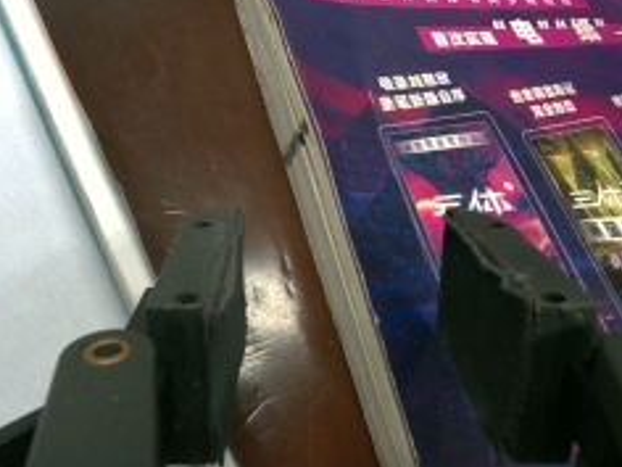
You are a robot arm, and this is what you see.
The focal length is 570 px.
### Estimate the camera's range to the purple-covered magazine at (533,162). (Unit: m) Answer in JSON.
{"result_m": 0.152}

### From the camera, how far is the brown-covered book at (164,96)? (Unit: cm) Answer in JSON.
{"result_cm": 13.5}

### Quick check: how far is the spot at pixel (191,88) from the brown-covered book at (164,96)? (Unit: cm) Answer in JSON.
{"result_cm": 0.8}

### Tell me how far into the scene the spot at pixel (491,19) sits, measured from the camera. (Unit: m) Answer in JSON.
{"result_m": 0.180}

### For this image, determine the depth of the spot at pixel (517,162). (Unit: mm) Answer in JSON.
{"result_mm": 149}

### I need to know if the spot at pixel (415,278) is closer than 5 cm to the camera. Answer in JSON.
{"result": false}

